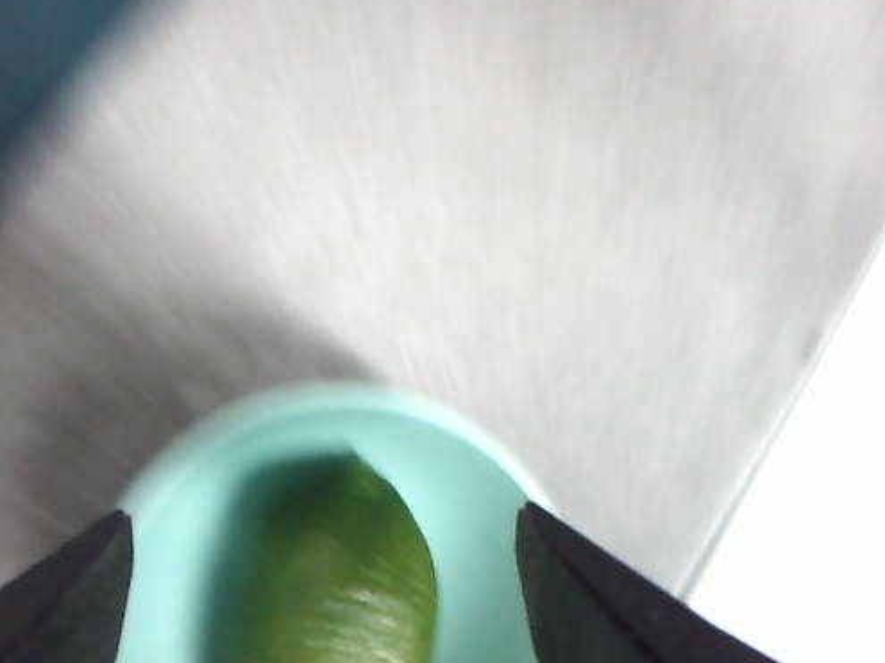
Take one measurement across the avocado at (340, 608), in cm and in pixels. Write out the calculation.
Real size ≈ 5.0 cm
Endpoints: (233, 608), (437, 608)
Apparent size = 437 - 233 = 204 px
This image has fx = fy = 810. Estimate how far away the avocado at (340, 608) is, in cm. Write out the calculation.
Depth = focal length × real size / apparent size = 810 × 5.0 / 204 = 19.9 cm
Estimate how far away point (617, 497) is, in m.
0.260
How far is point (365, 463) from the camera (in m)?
0.220
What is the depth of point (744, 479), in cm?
27.1
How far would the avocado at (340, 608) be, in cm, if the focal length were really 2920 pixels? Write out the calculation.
Depth = focal length × real size / apparent size = 2920 × 5.0 / 204 = 71.6 cm
